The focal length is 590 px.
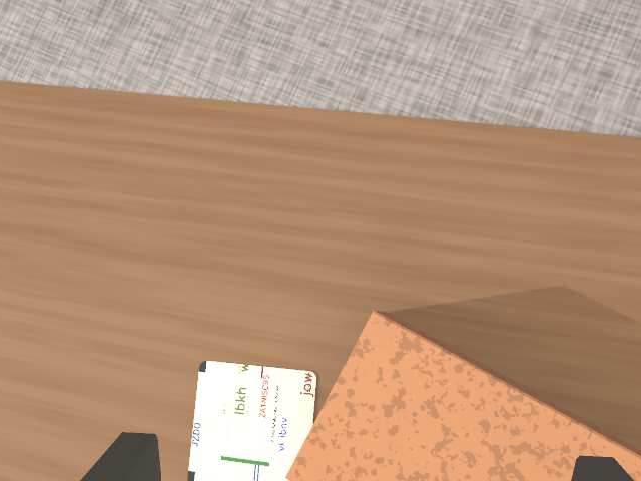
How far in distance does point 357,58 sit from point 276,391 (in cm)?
15.4

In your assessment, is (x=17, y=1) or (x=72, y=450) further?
(x=17, y=1)

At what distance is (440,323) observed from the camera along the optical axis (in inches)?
9.65

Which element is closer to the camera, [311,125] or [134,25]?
[311,125]

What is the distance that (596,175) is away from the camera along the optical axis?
239 mm

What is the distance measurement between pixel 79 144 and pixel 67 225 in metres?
0.04

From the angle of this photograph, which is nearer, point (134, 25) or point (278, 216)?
point (278, 216)

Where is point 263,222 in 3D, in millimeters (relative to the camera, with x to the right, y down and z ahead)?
(-26, -8, 269)

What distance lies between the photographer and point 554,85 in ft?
0.81

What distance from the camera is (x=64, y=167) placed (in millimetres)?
297

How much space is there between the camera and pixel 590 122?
0.798 feet

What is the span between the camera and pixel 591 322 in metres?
0.23

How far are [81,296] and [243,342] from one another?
0.278ft

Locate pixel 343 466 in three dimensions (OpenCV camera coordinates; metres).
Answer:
(0.008, 0.079, 0.206)

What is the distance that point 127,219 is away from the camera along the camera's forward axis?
0.935 feet

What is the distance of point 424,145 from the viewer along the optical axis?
257 mm

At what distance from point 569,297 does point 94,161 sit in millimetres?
228
